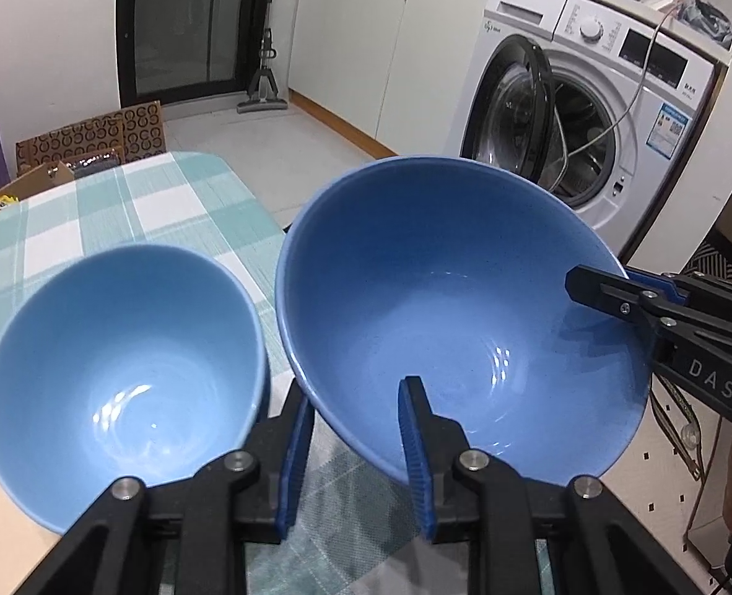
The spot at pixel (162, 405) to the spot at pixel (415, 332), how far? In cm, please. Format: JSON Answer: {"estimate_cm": 16.6}
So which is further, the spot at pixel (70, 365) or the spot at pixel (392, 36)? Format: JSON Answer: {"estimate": "spot at pixel (392, 36)"}
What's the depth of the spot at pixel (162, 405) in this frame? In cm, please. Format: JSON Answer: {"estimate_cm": 21.4}
